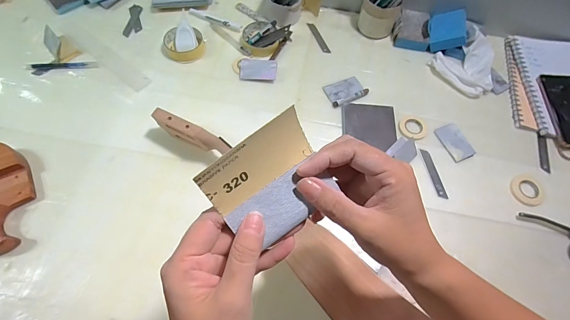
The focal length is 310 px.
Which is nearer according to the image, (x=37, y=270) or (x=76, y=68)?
(x=37, y=270)

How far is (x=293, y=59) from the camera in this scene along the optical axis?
67.2 cm

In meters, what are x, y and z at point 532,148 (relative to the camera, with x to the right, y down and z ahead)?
(0.473, -0.023, 0.596)

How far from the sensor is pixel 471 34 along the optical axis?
0.66 m

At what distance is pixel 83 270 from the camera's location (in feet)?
1.58

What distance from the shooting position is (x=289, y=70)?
65.7 cm

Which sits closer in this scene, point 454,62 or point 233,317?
point 233,317

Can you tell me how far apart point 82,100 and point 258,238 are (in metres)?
0.56

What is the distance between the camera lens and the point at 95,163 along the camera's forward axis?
1.790ft

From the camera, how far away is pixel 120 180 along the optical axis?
1.773ft

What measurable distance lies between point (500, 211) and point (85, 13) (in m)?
0.93

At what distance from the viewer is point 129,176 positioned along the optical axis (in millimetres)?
545

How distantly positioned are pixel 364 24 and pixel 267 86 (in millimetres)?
269

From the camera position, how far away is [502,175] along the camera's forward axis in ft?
1.86

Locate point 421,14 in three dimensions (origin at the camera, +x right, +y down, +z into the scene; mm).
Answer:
(307, -327, 704)

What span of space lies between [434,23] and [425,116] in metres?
0.23

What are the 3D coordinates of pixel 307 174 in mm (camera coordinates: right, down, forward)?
(15, 10, 217)

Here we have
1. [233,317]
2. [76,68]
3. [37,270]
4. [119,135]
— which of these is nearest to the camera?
[233,317]

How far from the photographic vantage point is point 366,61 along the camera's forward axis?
0.68m

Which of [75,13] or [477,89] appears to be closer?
[477,89]

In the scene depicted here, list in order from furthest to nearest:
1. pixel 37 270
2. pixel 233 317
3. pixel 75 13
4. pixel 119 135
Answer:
pixel 75 13 → pixel 119 135 → pixel 37 270 → pixel 233 317

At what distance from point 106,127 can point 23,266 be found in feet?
0.83

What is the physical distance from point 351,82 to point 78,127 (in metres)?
0.53
